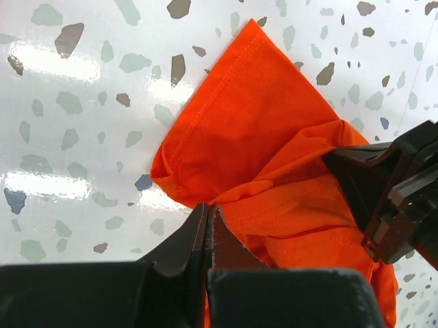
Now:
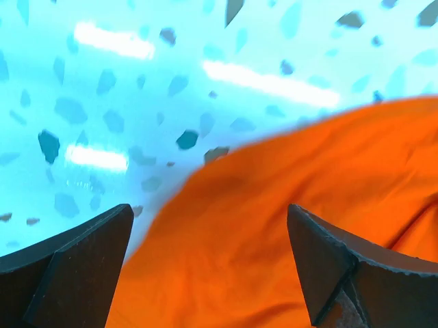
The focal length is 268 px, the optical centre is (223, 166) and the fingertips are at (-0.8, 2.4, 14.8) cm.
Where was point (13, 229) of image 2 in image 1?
out of view
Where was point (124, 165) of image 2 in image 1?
[89, 208]
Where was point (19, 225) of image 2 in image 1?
out of view
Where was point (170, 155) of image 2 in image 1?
[130, 196]
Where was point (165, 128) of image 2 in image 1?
[124, 174]
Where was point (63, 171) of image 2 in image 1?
[30, 219]
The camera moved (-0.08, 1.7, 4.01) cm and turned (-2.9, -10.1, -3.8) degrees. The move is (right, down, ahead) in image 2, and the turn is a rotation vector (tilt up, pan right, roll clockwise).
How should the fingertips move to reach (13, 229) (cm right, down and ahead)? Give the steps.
Same point in image 1: out of view, so can't triangulate
Depth ~ 18.3 cm
Right of the camera ~ -14.6 cm
Down from the camera ~ 4.4 cm
From the fingertips = (right, down, depth) - fingertips = (-14.6, 4.4, 18.3) - (-0.8, 2.4, 14.8) = (-13.8, 2.0, 3.5) cm
Between the fingers? no
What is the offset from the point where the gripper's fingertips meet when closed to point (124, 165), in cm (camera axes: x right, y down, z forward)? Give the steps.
Same point in image 1: (89, 208)
Lens distortion: small
Corrected for the turn = (89, 208) rotated by (2.9, 10.1, 3.8) degrees = (143, 185)
Parallax in y = 185 - 165 = 20 px
Pixels from centre = 185 - 166 = 19 px
Depth = (focal length * move down - pixels from centre * move ahead) / parallax = (268 * 1.7 - 19 * 4.01) / 20 = (455.6 - 76.19) / 20 = 379.41 / 20 = 19.0 cm
Right of the camera = (x - centre x) * depth / focal length = (124 - 223) * 19.0 / 268 = -7.0 cm
Down from the camera = (y - centre y) * depth / focal length = (165 - 166) * 19.0 / 268 = -0.1 cm
From the fingertips = (right, down, depth) - fingertips = (-7.0, -0.1, 19.0) - (-0.8, 2.4, 14.8) = (-6.2, -2.5, 4.2) cm
Between the fingers? no
